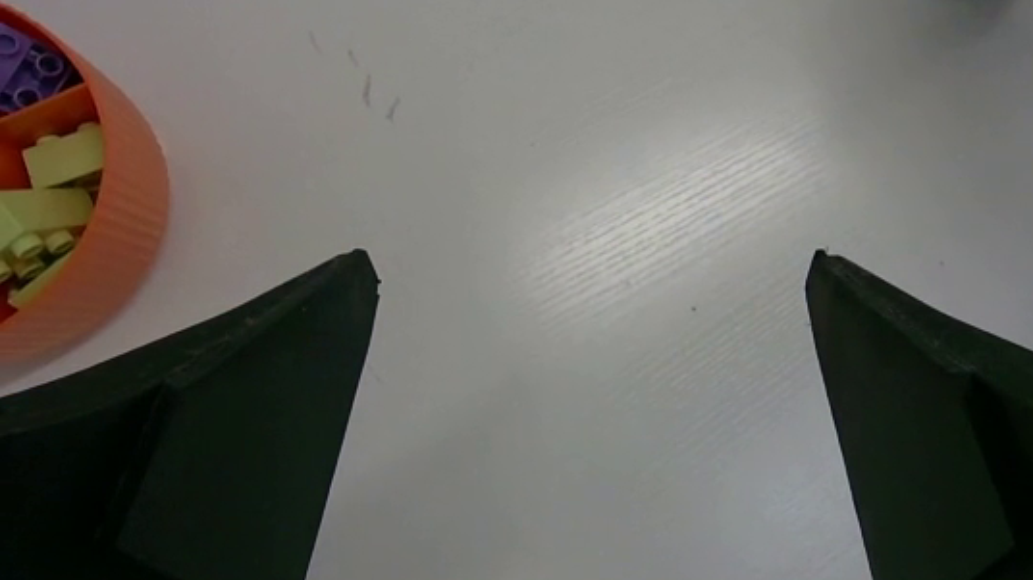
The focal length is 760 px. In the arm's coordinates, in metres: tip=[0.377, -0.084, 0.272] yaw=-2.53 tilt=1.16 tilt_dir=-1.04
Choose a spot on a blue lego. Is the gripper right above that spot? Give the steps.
Blue lego: pixel (33, 72)
Going straight down, the gripper lands at: (517, 349)
Offset right in the image ~ -0.204 m
Offset up in the image ~ 0.105 m
Image right, in the arm's axes = (cos(yaw), sin(yaw)) = (cos(-2.53), sin(-2.53)) = (-0.819, -0.574)
Image up, in the arm's axes = (-sin(yaw), cos(yaw)) = (0.574, -0.819)
Move = offset right * image right + offset up * image up = -0.204 * (-0.819, -0.574) + 0.105 * (0.574, -0.819) = (0.227, 0.031) m
Goal = tip + move = (0.377, -0.084) + (0.227, 0.031) = (0.604, -0.053) m
Distance to move = sqrt(0.227**2 + 0.031**2) = 0.229 m
Lined up (within 0.02 m)? 0.229 >= 0.02, so no
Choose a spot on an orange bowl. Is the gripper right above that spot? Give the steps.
Orange bowl: pixel (103, 274)
Going straight down, the gripper lands at: (517, 349)
Offset right in the image ~ -0.175 m
Offset up in the image ~ 0.026 m
Image right, in the arm's axes = (cos(yaw), sin(yaw)) = (cos(-2.53), sin(-2.53)) = (-0.819, -0.574)
Image up, in the arm's axes = (-sin(yaw), cos(yaw)) = (0.574, -0.819)
Move = offset right * image right + offset up * image up = -0.175 * (-0.819, -0.574) + 0.026 * (0.574, -0.819) = (0.158, 0.079) m
Goal = tip + move = (0.377, -0.084) + (0.158, 0.079) = (0.535, -0.005) m
Distance to move = sqrt(0.158**2 + 0.079**2) = 0.177 m
Lined up (within 0.02 m)? 0.177 >= 0.02, so no
